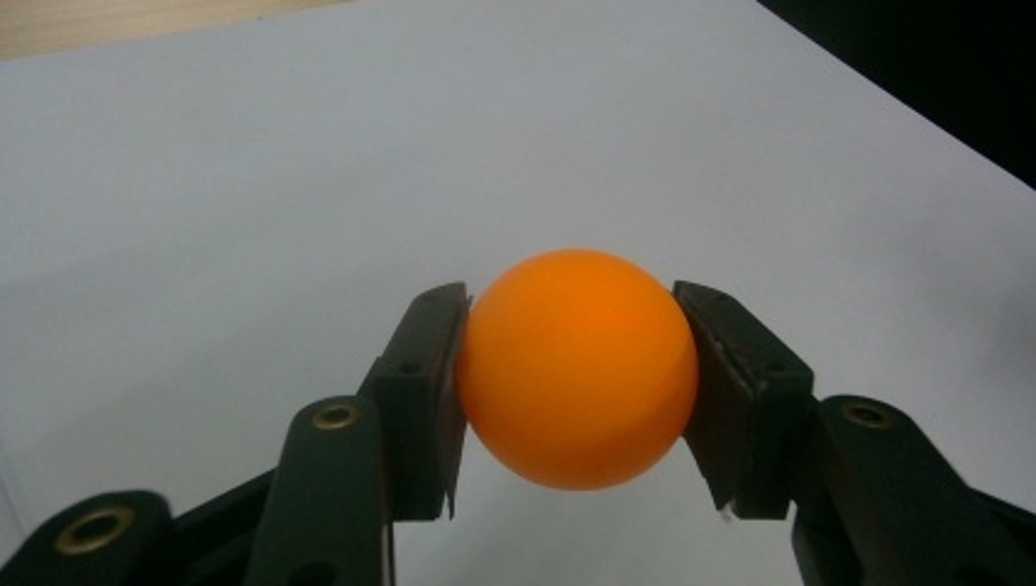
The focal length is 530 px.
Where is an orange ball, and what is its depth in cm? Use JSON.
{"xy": [577, 362], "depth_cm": 6.9}
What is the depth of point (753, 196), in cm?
30.9
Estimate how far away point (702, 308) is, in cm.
7.9
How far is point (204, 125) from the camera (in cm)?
23.8
